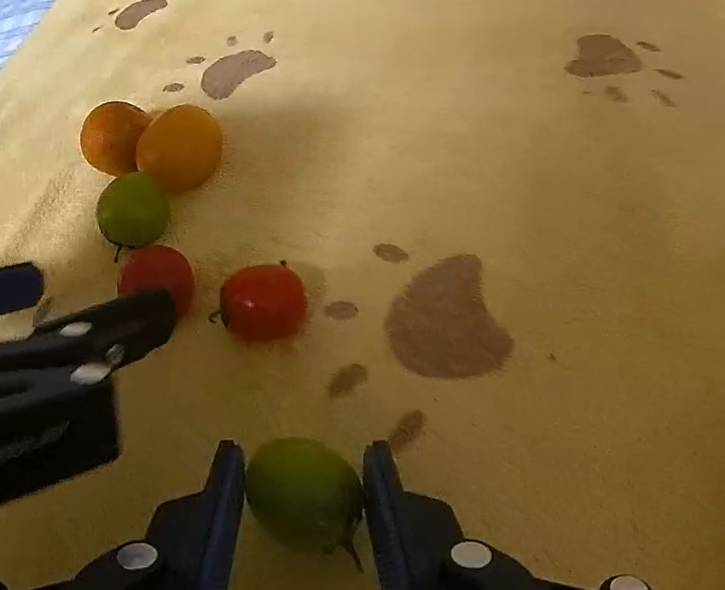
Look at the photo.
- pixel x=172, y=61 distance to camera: 27.2 centimetres.
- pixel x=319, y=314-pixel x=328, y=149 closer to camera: Pixel x=319, y=314.
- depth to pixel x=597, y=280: 15.6 centimetres.
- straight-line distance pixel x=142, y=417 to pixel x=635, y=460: 15.0 centimetres.
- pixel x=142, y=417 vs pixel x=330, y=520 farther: Pixel x=142, y=417.
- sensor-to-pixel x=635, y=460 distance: 12.4 centimetres.
